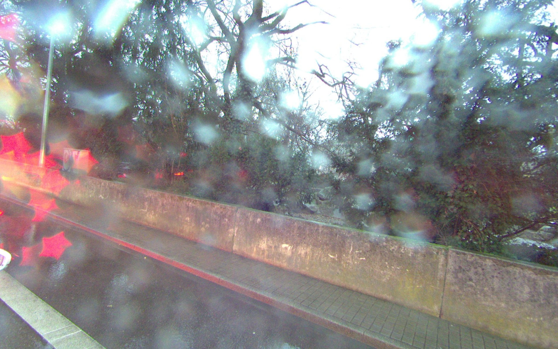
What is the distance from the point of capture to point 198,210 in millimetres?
5605

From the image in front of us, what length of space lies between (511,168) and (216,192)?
6.00 metres

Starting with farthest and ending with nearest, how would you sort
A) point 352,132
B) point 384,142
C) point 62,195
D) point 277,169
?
point 62,195, point 277,169, point 384,142, point 352,132

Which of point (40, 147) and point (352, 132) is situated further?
point (40, 147)

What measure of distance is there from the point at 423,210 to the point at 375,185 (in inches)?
37.3

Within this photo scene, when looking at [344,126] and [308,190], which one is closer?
[344,126]

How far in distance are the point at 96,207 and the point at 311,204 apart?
5.62m

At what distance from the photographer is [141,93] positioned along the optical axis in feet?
27.6

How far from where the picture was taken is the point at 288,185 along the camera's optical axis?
6.12 metres

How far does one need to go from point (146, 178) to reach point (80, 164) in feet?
11.1

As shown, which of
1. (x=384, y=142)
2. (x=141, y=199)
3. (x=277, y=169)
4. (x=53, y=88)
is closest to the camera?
(x=384, y=142)

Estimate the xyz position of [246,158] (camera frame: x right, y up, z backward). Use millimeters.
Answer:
(-739, 507, -6217)

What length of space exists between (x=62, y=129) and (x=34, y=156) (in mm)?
2586

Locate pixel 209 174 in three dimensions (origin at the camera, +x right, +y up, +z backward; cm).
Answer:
(-168, 18, -681)

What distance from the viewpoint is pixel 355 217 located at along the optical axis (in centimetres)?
572

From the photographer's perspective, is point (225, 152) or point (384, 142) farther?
point (225, 152)

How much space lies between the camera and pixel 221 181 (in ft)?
21.5

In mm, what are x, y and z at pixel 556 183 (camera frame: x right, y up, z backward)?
(4229, -12, -4388)

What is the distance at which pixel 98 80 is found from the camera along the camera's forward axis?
8.27 m

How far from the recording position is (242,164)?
634 centimetres

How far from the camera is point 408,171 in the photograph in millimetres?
5501

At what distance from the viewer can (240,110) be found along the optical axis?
7.72 meters

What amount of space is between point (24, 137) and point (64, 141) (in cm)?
330
